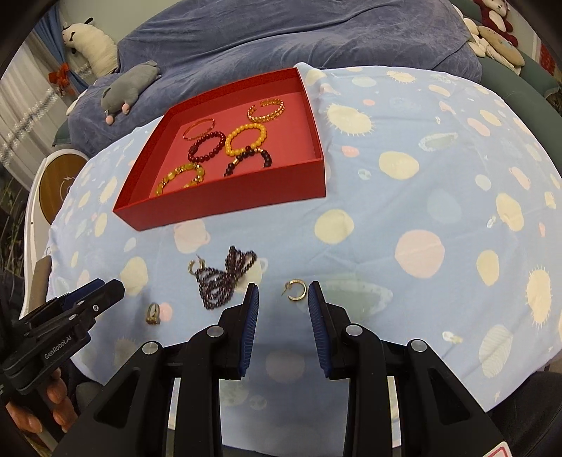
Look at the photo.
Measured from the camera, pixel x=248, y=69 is 666 millimetres away.
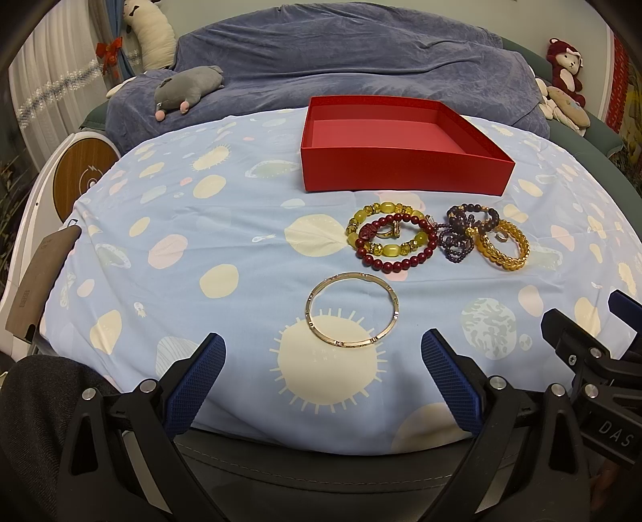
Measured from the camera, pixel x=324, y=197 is 242 millimetres away.
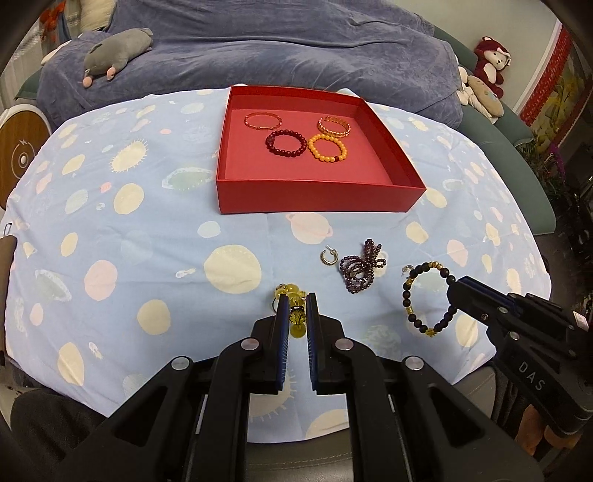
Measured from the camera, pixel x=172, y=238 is 208 millimetres away.
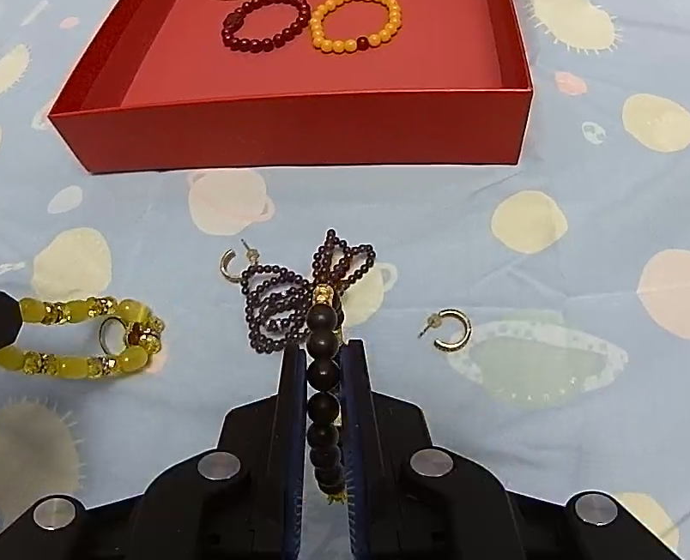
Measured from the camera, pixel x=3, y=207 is 286 millimetres away.
